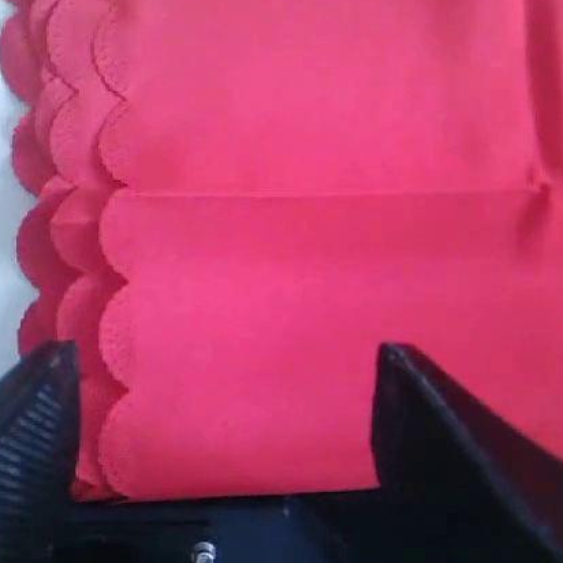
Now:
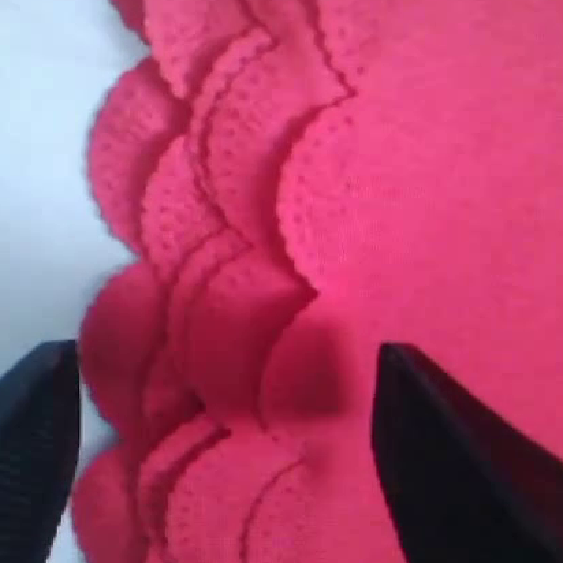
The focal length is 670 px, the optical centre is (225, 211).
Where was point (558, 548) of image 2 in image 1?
on the gripper
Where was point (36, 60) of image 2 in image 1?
out of view
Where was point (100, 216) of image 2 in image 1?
out of view
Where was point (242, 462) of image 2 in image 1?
[85, 7]
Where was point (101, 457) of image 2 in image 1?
[10, 18]
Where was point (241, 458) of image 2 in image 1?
[84, 4]
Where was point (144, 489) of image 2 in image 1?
[34, 29]
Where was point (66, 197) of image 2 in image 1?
out of view
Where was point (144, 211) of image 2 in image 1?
out of view
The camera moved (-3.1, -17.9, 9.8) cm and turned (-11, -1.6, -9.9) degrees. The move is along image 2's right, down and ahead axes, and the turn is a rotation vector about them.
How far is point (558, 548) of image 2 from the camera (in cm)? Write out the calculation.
In image 1: it moves with the camera, so can't triangulate
Estimated depth ≈ 6.2 cm
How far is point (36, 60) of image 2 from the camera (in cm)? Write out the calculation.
In image 1: out of view, so can't triangulate
Estimated depth ≈ 11.6 cm
